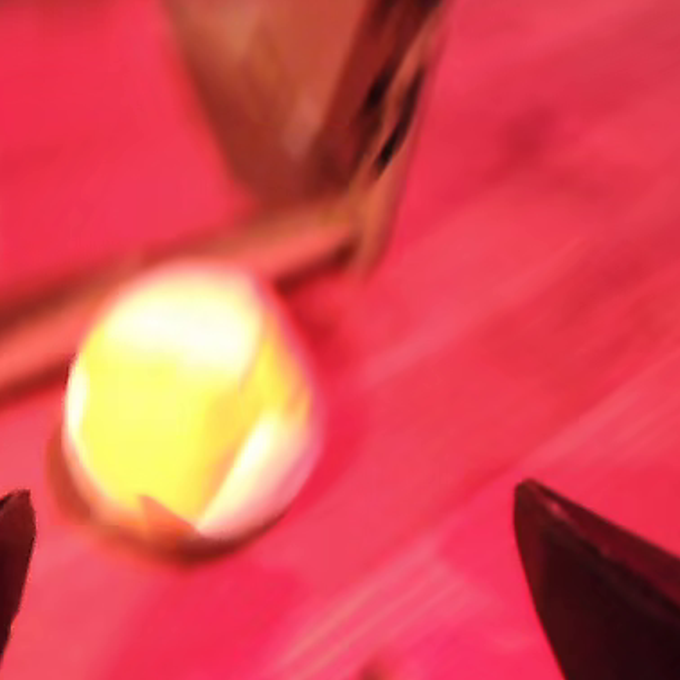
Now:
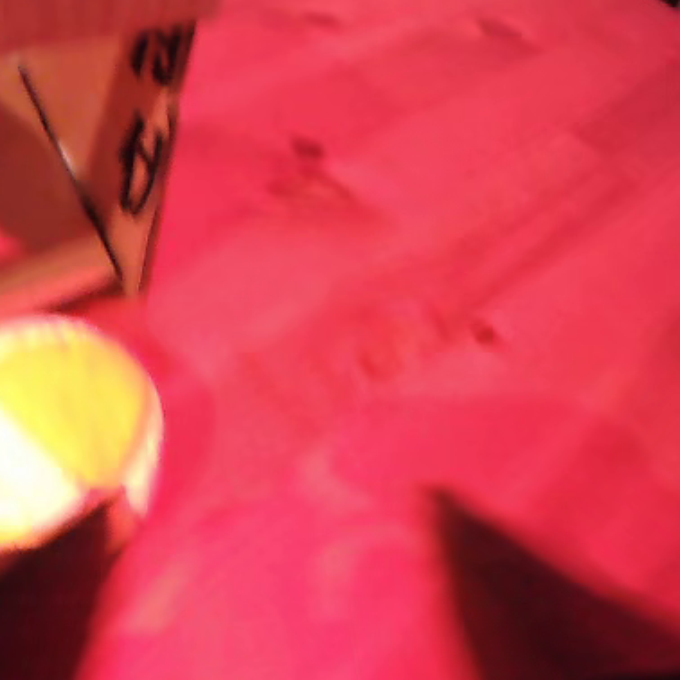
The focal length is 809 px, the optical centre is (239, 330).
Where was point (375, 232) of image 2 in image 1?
[628, 198]
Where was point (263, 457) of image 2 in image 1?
[538, 422]
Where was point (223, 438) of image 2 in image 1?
[488, 400]
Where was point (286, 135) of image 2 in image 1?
[512, 111]
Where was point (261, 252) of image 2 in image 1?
[502, 219]
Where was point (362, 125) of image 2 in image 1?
[594, 98]
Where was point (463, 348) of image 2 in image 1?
out of view
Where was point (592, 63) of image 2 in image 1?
out of view
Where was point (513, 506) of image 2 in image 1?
out of view
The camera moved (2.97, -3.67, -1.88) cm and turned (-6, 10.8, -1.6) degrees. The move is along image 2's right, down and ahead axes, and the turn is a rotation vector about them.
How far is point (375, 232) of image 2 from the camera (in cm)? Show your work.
Match in image 1: (628, 198)
Lens distortion: small
Without the rotation = (628, 198) rotated by (6, -10.8, 1.6) degrees = (464, 130)
Shift in y = 130 - 232 = -102 px
Pixels from centre = 130 - 330 = -200 px
Depth = (focal length * move down - pixels from centre * move ahead) / shift = (809 * (-3.67) - (-200) * (-1.88)) / (-102) = (-2969.03 - 376) / (-102) = -3345.03 / (-102) = 32.8 cm
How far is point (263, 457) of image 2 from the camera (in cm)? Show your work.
Match in image 1: (538, 422)
Lens distortion: small
Without the rotation = (538, 422) rotated by (6, -10.8, 1.6) degrees = (371, 340)
Shift in y = 340 - 457 = -117 px
Pixels from centre = 340 - 330 = 10 px
Depth = (focal length * move down - pixels from centre * move ahead) / shift = (809 * (-3.67) - 10 * (-1.88)) / (-117) = (-2969.03 - (-18.8)) / (-117) = -2950.23 / (-117) = 25.2 cm
